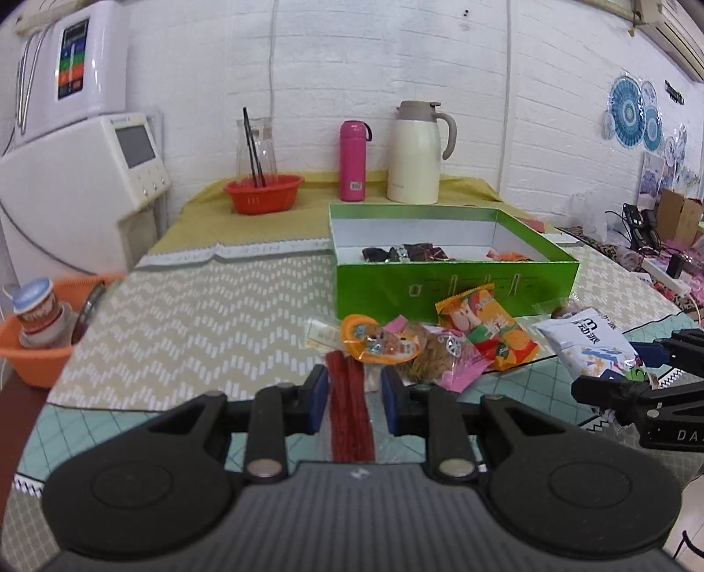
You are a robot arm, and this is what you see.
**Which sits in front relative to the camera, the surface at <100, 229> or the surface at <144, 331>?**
The surface at <144, 331>.

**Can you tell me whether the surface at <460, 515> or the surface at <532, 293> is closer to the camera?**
The surface at <460, 515>.

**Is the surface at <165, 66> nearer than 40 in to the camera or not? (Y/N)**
Y.

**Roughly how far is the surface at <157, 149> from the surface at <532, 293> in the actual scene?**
Approximately 33.8 in.

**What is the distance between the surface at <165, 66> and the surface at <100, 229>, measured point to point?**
Approximately 17.4 in.

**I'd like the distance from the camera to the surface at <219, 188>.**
Approximately 29.5 in.

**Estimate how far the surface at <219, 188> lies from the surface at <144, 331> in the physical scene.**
Approximately 22.2 in.

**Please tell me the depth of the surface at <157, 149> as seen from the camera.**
Approximately 25.7 in.

